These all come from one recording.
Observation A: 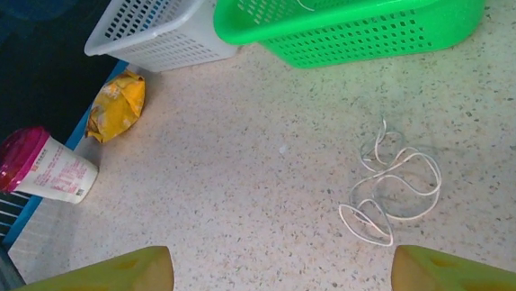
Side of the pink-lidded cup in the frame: left.
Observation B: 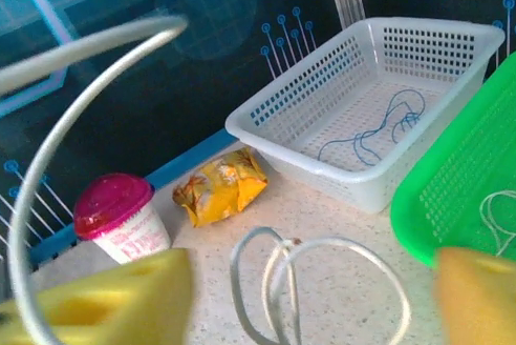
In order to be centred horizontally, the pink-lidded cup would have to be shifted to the right.
